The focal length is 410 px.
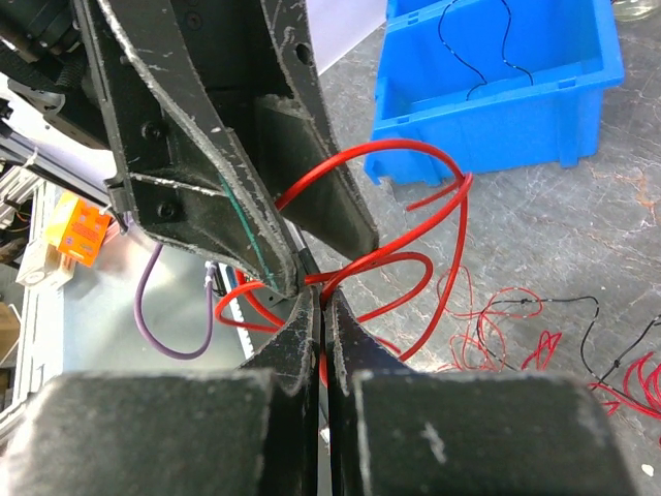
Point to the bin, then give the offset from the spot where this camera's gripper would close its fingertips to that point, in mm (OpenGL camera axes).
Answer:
[485,124], offset (147, 132, -219)

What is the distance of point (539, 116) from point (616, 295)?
165 mm

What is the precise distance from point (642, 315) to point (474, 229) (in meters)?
0.159

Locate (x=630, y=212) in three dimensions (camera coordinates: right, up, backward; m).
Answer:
(0.268, 0.032, -0.355)

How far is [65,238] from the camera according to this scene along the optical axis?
706mm

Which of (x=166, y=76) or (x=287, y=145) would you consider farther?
(x=287, y=145)

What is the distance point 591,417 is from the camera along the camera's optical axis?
32mm

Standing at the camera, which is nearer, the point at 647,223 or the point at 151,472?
the point at 151,472

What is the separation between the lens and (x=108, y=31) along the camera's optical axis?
12.5cm

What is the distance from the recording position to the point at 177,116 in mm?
118

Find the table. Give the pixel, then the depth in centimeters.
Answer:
(578, 227), 37.0 centimeters

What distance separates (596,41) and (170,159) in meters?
0.365

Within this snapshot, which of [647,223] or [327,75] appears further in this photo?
[327,75]

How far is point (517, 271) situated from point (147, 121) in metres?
0.347

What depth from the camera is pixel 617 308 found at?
329 mm

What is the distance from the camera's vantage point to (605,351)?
12.63 inches

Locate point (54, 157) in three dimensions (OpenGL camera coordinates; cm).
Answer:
(-44.8, 14.9, -65.2)

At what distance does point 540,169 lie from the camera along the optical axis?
1.350 feet

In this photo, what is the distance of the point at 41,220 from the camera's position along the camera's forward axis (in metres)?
0.919
